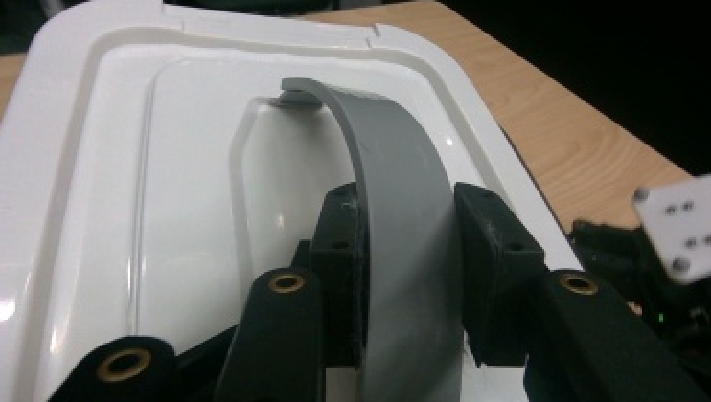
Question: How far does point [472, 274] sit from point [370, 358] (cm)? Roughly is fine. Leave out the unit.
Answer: 3

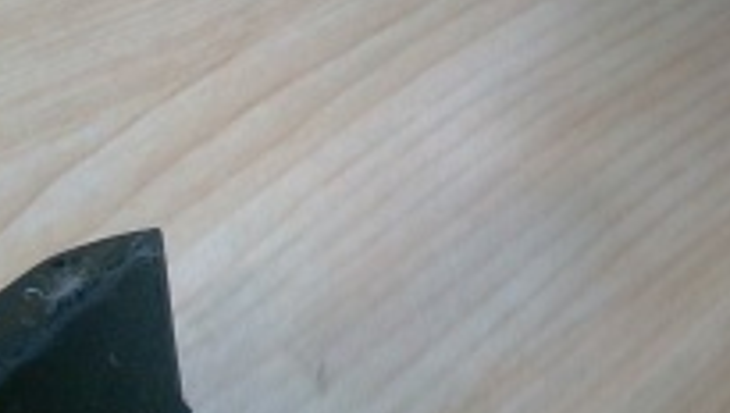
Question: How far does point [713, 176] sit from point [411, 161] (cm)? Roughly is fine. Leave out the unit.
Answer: 6

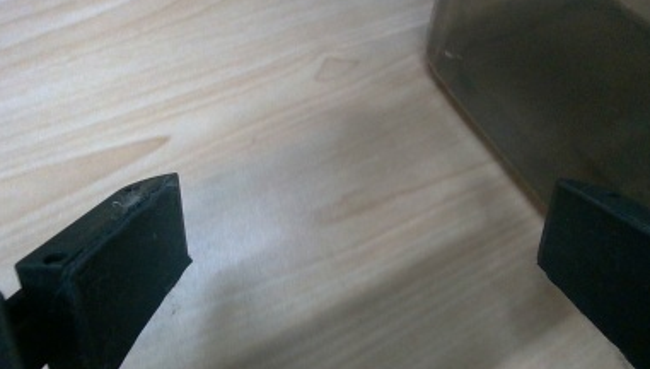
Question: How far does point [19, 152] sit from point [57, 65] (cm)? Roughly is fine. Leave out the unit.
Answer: 4

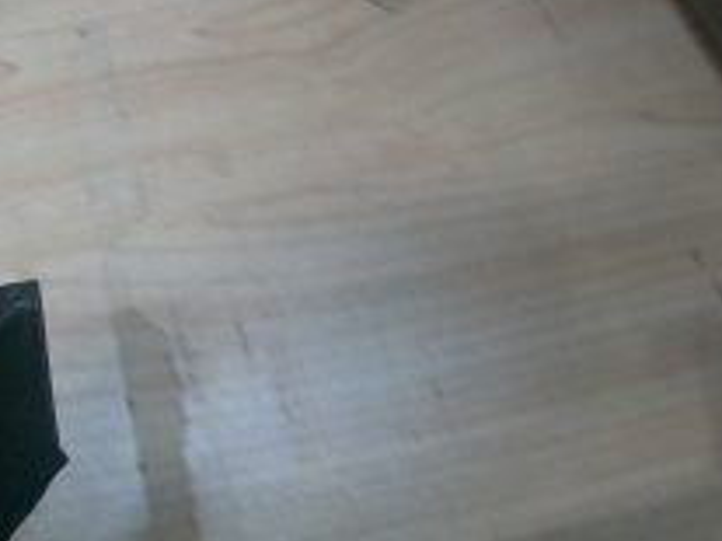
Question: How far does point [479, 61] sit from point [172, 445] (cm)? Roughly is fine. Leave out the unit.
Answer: 10

